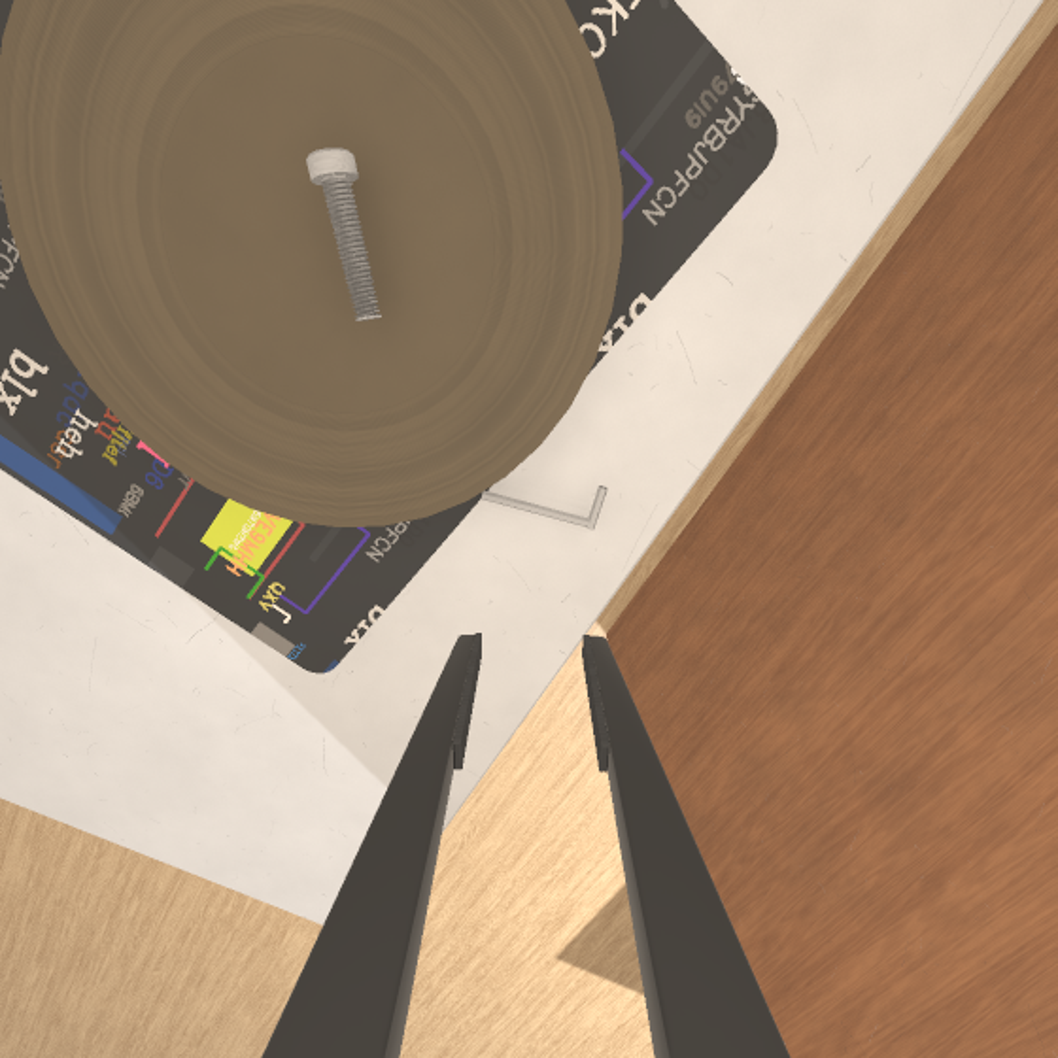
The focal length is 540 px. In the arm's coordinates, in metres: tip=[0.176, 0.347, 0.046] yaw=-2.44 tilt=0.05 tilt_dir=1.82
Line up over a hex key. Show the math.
Hex key: pixel (552, 512)
Spot straight below the gripper: (539, 490)
Error right in the image: about 0.007 m
Error up in the image: about -0.011 m
Image right, in the arm's axes = (cos(yaw), sin(yaw)) = (cos(-2.44), sin(-2.44)) = (-0.764, -0.645)
Image up, in the arm's axes = (-sin(yaw), cos(yaw)) = (0.645, -0.764)
Move = error right * image right + error up * image up = 0.007 * (-0.764, -0.645) + (-0.011) * (0.645, -0.764) = (-0.012, 0.004) m
Goal = tip + move = (0.176, 0.347) + (-0.012, 0.004) = (0.164, 0.351) m
Distance to move = sqrt((-0.012)^2 + 0.004^2) = 0.013 m
Lined up already (within 0.02 m)? 0.013 < 0.02, so yes
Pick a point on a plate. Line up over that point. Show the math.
Plate: pixel (242, 252)
Spot straight below the gripper: (539, 490)
Error right in the image: about -0.133 m
Error up in the image: about 0.108 m
Image right, in the arm's axes = (cos(yaw), sin(yaw)) = (cos(-2.44), sin(-2.44)) = (-0.764, -0.645)
Image up, in the arm's axes = (-sin(yaw), cos(yaw)) = (0.645, -0.764)
Move = error right * image right + error up * image up = -0.133 * (-0.764, -0.645) + 0.108 * (0.645, -0.764) = (0.171, 0.003) m
Goal = tip + move = (0.176, 0.347) + (0.171, 0.003) = (0.347, 0.350) m
Distance to move = sqrt(0.171^2 + 0.003^2) = 0.171 m
Lined up already (within 0.02 m)? 0.171 >= 0.02, so no
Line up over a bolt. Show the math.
Bolt: pixel (346, 223)
Spot straight below the gripper: (539, 490)
Error right in the image: about -0.081 m
Error up in the image: about 0.117 m
Image right, in the arm's axes = (cos(yaw), sin(yaw)) = (cos(-2.44), sin(-2.44)) = (-0.764, -0.645)
Image up, in the arm's axes = (-sin(yaw), cos(yaw)) = (0.645, -0.764)
Move = error right * image right + error up * image up = -0.081 * (-0.764, -0.645) + 0.117 * (0.645, -0.764) = (0.137, -0.037) m
Goal = tip + move = (0.176, 0.347) + (0.137, -0.037) = (0.313, 0.310) m
Distance to move = sqrt(0.137^2 + (-0.037)^2) = 0.142 m
Lined up already (within 0.02 m)? 0.142 >= 0.02, so no
